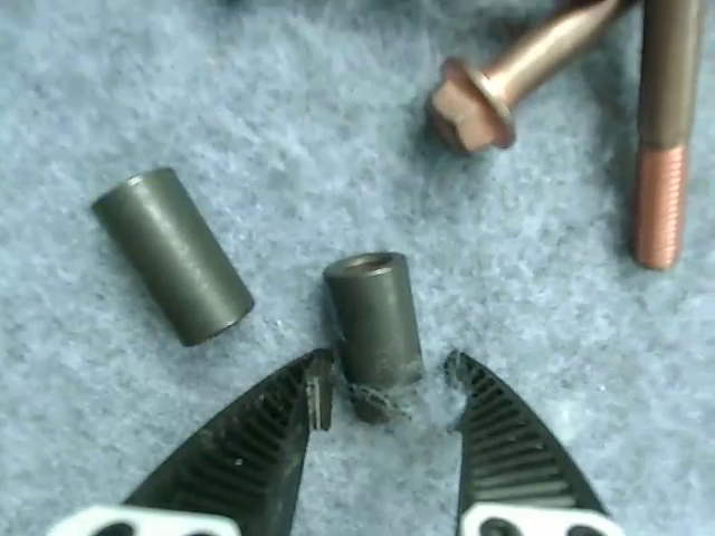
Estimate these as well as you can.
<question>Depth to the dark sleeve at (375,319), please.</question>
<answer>9.9 cm</answer>
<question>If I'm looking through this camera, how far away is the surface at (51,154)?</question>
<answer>10.7 cm</answer>
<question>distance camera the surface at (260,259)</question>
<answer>11.3 cm</answer>
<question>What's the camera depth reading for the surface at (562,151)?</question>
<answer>10.7 cm</answer>
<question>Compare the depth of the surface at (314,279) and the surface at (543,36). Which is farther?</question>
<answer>the surface at (314,279)</answer>
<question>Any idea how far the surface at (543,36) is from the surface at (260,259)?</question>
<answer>7.2 cm</answer>
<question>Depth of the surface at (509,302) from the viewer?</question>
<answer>11.6 cm</answer>
